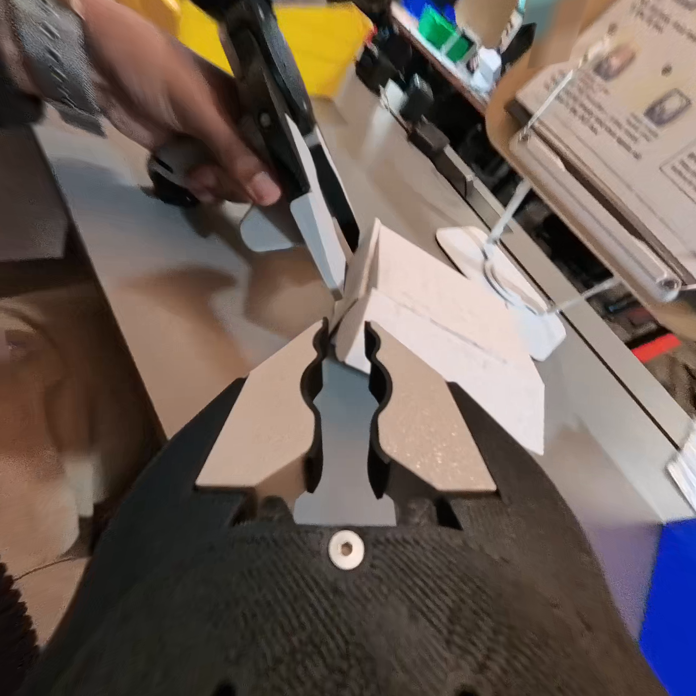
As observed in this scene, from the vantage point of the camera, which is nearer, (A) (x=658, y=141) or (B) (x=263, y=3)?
(B) (x=263, y=3)

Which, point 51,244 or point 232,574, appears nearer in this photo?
point 232,574

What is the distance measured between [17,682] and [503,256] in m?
0.61

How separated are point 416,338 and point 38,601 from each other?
0.793 ft

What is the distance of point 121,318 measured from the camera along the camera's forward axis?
0.17m

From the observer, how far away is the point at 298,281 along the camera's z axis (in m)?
0.24

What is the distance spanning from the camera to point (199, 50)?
0.30 m

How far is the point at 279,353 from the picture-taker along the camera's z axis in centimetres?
10.6

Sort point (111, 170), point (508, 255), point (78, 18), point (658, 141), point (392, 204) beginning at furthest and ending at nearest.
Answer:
point (508, 255), point (392, 204), point (658, 141), point (111, 170), point (78, 18)

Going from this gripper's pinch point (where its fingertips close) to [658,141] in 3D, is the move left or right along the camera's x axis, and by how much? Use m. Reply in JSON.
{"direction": "right", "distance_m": 0.272}

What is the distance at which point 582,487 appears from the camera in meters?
0.28

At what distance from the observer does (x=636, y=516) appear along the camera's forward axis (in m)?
0.30

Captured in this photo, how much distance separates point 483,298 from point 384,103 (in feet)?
2.01

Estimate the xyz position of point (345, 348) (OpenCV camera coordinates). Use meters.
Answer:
(-0.002, 0.000, 0.165)

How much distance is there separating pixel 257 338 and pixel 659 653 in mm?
358

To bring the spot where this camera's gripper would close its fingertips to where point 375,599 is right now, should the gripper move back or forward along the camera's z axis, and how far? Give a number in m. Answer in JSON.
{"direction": "back", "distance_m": 0.108}

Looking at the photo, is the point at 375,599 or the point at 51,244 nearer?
the point at 375,599

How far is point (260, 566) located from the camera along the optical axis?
0.05m

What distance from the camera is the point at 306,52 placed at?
38.7 centimetres

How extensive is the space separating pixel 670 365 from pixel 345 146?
15.906 ft

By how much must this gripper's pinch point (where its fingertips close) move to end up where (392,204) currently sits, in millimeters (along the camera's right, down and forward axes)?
(61, -184, 250)

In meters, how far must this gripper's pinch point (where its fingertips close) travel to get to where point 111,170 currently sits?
0.21

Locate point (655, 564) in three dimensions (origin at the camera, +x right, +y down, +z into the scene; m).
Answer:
(0.291, 0.205, 0.276)

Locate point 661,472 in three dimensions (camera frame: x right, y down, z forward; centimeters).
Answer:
(40.7, 16.2, 37.9)

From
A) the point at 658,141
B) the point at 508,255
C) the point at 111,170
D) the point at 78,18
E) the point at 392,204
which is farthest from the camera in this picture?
the point at 508,255

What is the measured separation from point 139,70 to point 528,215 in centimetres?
403.7

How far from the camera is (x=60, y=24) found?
0.451ft
